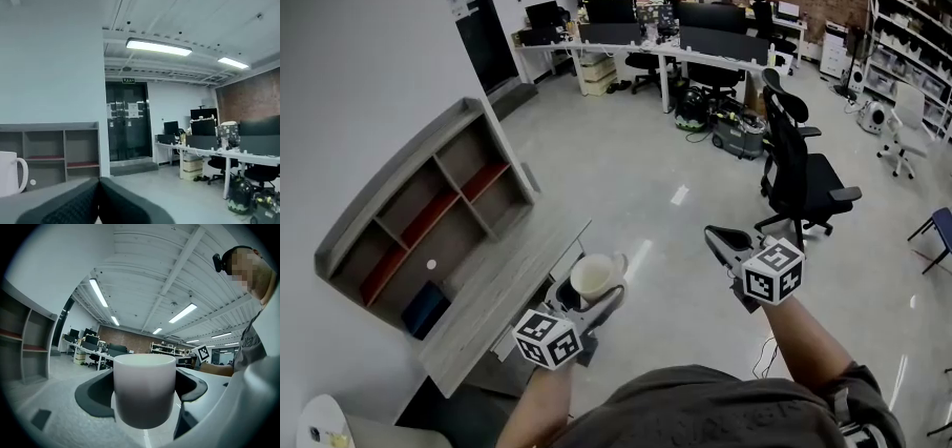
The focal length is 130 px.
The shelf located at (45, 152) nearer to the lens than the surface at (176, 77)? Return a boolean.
true
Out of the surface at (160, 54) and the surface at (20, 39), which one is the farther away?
the surface at (160, 54)
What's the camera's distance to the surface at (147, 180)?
approx. 3.05 meters
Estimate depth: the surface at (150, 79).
approx. 4.12 meters
